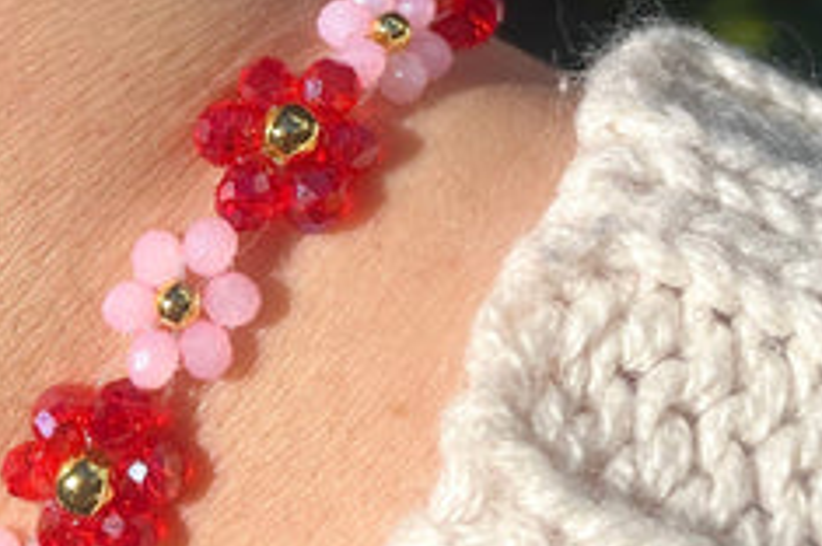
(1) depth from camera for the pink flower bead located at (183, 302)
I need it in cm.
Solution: 17.4 cm.
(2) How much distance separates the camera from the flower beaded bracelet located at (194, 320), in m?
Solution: 0.175 m.
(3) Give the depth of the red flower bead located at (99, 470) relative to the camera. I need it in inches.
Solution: 6.7 in.
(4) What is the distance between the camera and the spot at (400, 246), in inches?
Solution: 7.0 in.
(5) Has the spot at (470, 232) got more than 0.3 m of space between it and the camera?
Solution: No.
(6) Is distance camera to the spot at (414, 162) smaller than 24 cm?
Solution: Yes.
